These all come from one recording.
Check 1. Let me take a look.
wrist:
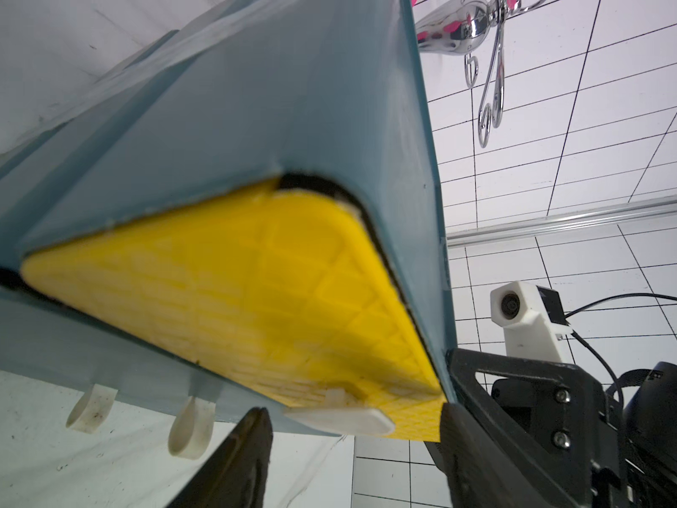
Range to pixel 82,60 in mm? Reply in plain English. 210 millimetres.
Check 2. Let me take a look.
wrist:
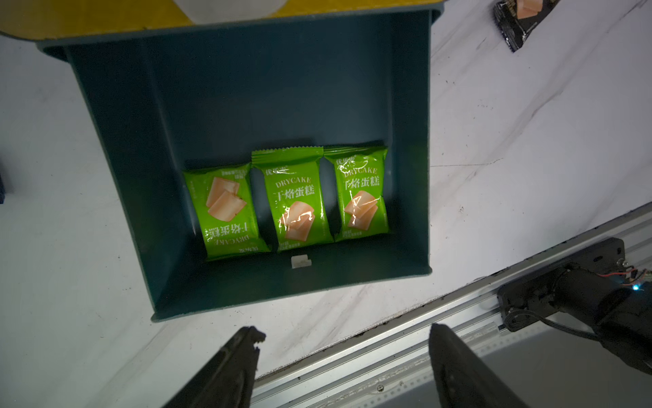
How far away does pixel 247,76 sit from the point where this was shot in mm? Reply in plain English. About 207 millimetres.
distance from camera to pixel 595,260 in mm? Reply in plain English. Maybe 318 millimetres.
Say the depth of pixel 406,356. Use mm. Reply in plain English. Estimated at 332 millimetres.
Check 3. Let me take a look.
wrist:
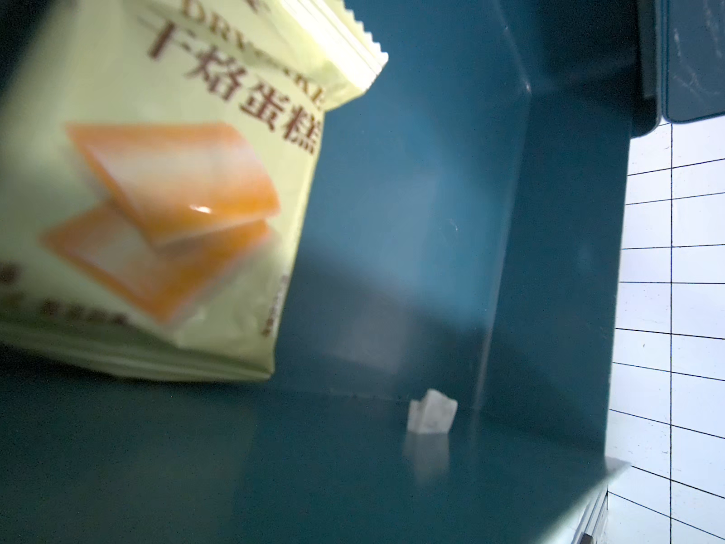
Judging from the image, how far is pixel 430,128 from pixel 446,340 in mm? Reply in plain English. 83 millimetres or so.
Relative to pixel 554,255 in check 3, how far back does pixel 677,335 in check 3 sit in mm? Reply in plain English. by 320 millimetres
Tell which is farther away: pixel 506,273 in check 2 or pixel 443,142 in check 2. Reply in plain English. Pixel 506,273 in check 2 is deeper.
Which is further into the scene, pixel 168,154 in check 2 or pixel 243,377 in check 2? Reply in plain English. Probably pixel 168,154 in check 2.
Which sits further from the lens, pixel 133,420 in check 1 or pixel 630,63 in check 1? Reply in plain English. Pixel 630,63 in check 1, I'd say.
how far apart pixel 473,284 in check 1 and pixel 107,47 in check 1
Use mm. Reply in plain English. Straight line: 752 millimetres.
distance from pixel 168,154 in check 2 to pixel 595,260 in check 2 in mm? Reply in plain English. Close to 544 millimetres.
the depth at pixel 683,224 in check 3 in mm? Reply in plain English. It's roughly 459 millimetres from the lens.
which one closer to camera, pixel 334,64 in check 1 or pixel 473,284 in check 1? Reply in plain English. pixel 334,64 in check 1
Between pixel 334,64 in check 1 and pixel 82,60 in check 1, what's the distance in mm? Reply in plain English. Approximately 257 millimetres.
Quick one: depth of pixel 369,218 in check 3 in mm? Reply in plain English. It's 102 millimetres away.
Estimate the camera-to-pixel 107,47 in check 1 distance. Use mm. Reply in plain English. Estimated at 228 millimetres.
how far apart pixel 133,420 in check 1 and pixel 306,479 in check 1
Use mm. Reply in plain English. Just about 291 millimetres.
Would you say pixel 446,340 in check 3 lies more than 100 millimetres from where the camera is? yes
